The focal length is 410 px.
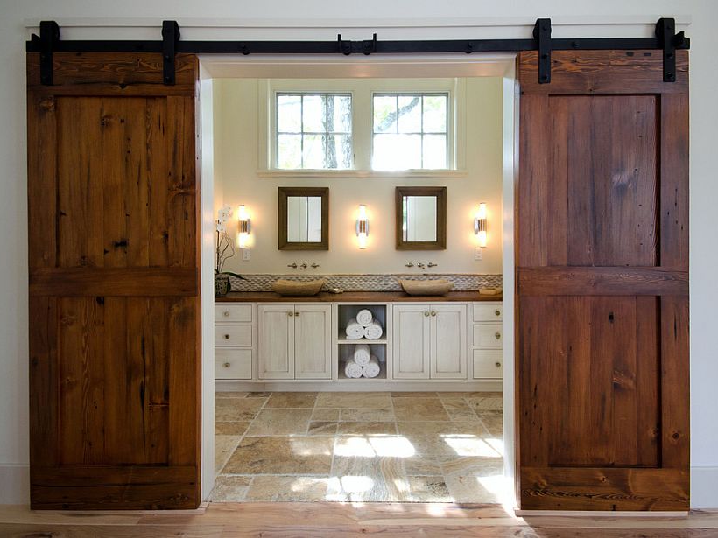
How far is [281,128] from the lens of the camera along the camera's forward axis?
4334mm

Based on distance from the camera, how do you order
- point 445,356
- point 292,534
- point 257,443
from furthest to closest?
point 445,356 > point 257,443 > point 292,534

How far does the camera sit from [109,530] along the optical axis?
182 centimetres

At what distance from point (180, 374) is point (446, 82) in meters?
3.84

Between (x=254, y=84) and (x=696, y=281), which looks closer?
(x=696, y=281)

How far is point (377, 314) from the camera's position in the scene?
3.96 meters

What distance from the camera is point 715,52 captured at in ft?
6.35

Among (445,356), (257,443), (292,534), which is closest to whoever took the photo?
(292,534)

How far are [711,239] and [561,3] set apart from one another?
4.35 feet

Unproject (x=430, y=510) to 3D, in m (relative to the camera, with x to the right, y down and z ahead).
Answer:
(0.34, 1.17, 1.98)

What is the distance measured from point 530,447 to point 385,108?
140 inches

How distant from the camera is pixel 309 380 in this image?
3729mm

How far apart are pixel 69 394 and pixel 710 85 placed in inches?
133

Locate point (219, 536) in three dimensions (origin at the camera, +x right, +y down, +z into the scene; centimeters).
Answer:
(-62, 118, 180)

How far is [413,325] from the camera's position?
3.73m

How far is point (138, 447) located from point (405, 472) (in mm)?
1400

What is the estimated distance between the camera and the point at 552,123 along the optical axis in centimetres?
189

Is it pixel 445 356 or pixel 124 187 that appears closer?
pixel 124 187

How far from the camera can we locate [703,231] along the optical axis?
195cm

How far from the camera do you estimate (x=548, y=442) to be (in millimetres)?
1913

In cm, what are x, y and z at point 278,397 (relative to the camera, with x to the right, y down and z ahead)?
(-72, 115, 366)

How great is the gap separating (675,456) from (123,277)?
269 cm

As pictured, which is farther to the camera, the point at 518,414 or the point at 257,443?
the point at 257,443
